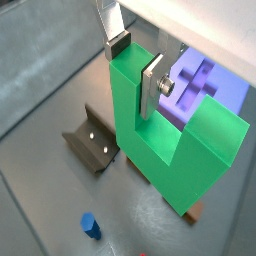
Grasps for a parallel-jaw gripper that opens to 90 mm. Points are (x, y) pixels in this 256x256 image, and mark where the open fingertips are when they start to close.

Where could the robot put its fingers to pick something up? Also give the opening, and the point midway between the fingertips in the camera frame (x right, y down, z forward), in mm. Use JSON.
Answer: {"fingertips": [[81, 241], [100, 212]], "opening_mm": 43, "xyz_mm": [-57, 125, 262]}

